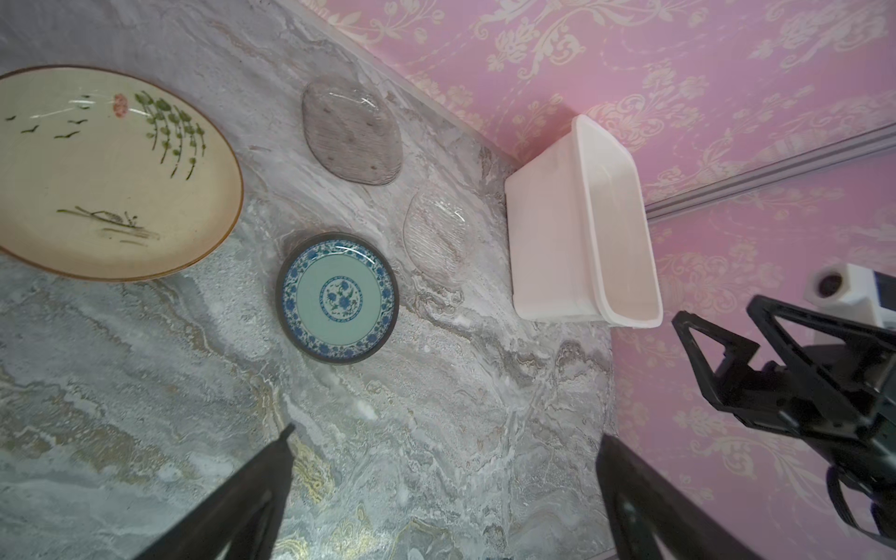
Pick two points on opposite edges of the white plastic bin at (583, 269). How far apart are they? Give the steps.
True size ≈ 27.3 cm
Opposite edges: (508, 229), (646, 219)
Size in the image = √((646 - 508)² + (229 - 219)²) = 138 px
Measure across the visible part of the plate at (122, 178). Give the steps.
True size ≈ 17.5 cm
Opposite edges: (121, 74), (121, 280)
Size in the image = 280 - 74 = 206 px
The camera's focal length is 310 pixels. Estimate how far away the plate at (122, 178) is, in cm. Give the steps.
Distance from the camera = focal length · true size / size in the image = 310 · 17.5 / 206 = 26.3 cm
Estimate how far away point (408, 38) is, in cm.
49.8
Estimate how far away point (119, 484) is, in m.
0.254
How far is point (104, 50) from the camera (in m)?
0.303
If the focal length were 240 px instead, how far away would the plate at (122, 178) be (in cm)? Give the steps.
Distance from the camera = focal length · true size / size in the image = 240 · 17.5 / 206 = 20.4 cm
